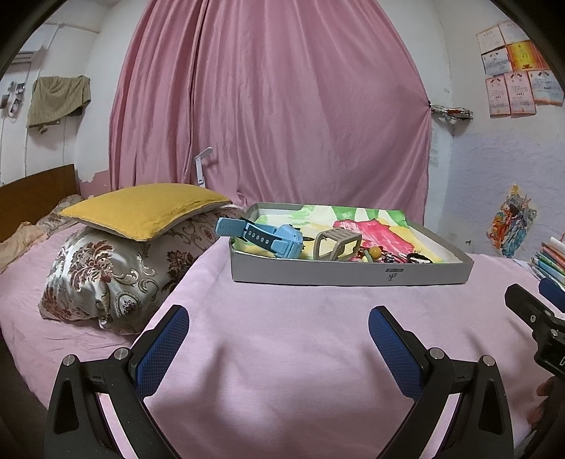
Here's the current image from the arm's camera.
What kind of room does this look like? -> It looks like a bedroom in a home.
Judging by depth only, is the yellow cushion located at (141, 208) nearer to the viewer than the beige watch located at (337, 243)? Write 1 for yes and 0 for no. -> 0
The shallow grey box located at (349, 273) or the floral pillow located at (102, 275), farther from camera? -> The floral pillow
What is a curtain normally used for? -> It is used to cover a window or opening for privacy or to block light.
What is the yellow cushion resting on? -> It is resting on a pillow with a floral pattern.
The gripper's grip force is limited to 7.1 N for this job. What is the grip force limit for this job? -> The grip force limit is 7.1 N.
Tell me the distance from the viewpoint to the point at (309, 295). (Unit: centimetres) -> 21.5 cm
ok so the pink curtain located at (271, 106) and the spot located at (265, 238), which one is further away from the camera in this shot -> The pink curtain
